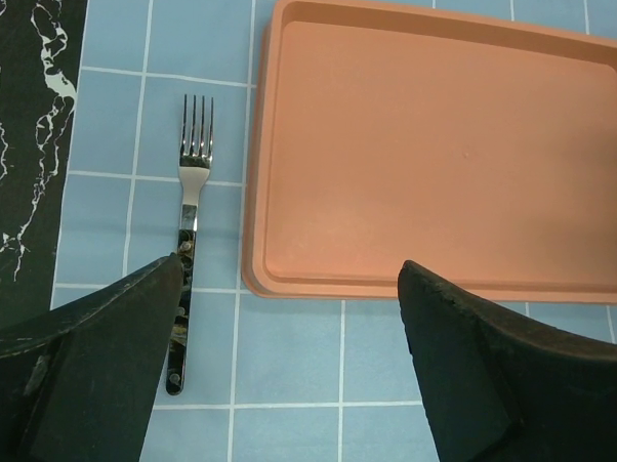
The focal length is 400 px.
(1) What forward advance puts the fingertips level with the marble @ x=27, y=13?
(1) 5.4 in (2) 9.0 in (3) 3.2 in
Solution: (2)
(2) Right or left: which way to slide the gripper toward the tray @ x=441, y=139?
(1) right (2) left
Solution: (1)
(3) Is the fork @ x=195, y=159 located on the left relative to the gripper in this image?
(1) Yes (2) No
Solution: (1)
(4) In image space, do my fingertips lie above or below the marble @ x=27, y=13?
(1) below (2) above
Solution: (1)
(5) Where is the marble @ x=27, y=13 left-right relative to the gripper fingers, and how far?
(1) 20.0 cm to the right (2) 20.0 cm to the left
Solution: (2)
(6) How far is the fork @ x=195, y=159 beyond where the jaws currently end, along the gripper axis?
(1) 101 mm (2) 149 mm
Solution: (2)
